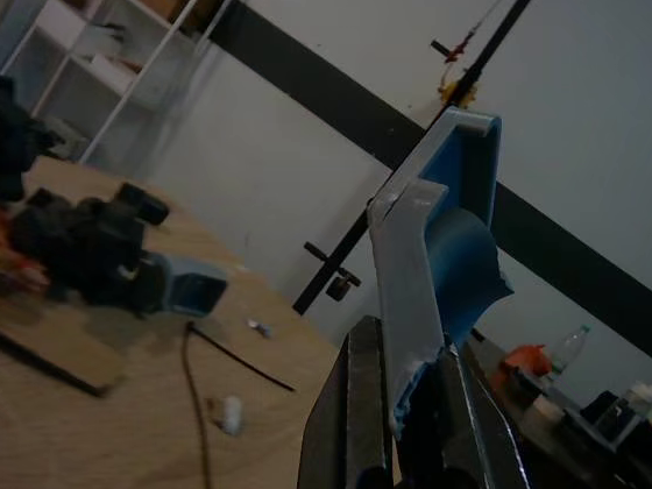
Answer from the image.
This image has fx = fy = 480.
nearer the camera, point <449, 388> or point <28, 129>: point <449, 388>
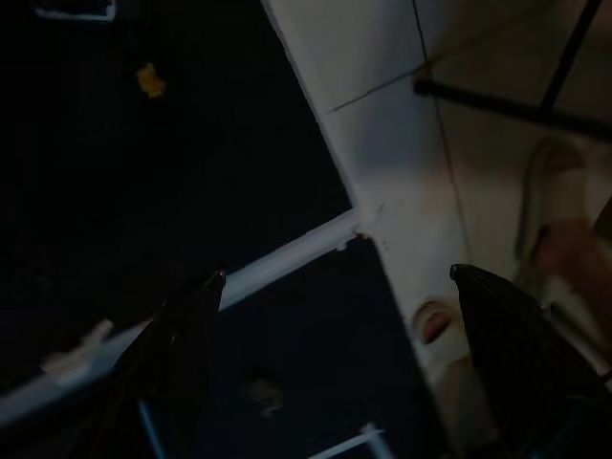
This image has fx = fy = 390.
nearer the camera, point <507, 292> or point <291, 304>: point <507, 292>
